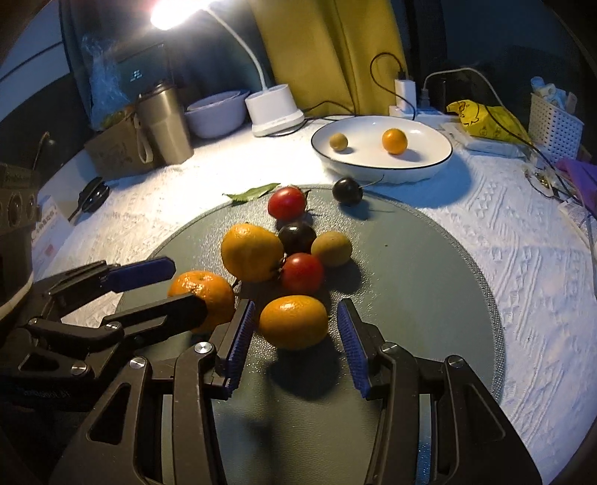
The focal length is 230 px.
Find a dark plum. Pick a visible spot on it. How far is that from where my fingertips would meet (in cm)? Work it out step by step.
Where the fingertips would meet: pixel (298, 307), depth ≈ 12.9 cm
Dark plum: pixel (347, 191), depth ≈ 19.1 cm
Forward = object depth - fingertip depth = 19.1 - 12.9 = 6.2 cm
Right of the fingertips ≈ 4.3 cm
Down from the fingertips ≈ -8.1 cm
Straight-line distance = √(forward² + right² + down²) = √(6.2² + 4.3² + (-8.1)²) = 11.1 cm
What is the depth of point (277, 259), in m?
0.147
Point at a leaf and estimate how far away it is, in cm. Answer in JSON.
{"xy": [250, 194], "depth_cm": 25.2}
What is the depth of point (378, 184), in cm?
22.4
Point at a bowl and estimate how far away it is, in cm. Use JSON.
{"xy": [215, 114], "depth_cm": 37.3}
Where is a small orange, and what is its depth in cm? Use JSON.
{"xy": [294, 322], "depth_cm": 10.8}
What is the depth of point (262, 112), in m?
0.395
